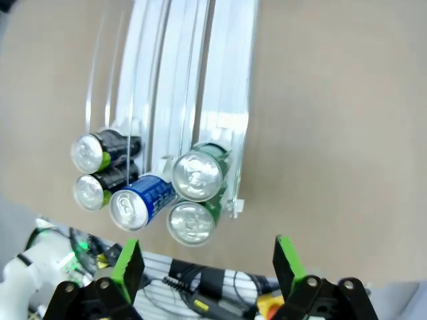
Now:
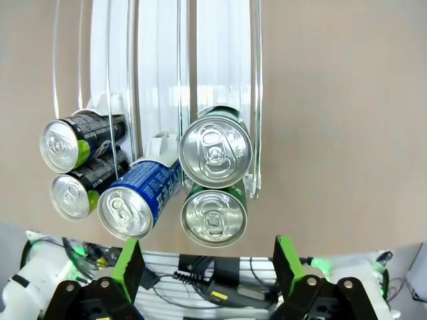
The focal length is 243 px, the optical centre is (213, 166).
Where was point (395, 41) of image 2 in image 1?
[379, 96]
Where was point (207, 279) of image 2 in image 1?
[193, 289]
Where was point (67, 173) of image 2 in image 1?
[90, 174]
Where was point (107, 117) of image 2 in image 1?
[127, 137]
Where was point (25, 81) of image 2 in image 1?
[61, 91]
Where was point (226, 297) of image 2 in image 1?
[207, 307]
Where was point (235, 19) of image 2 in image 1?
[237, 70]
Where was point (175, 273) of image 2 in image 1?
[165, 278]
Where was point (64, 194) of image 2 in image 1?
[85, 189]
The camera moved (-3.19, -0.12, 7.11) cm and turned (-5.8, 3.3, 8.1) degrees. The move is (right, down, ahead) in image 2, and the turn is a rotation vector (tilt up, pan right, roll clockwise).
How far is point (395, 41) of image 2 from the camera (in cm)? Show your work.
Match in image 1: (379, 96)
Lens distortion: too large to triangulate
Depth ≈ 23.9 cm
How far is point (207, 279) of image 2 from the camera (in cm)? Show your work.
Match in image 1: (193, 289)
Lens distortion: too large to triangulate
Depth ≈ 54.1 cm
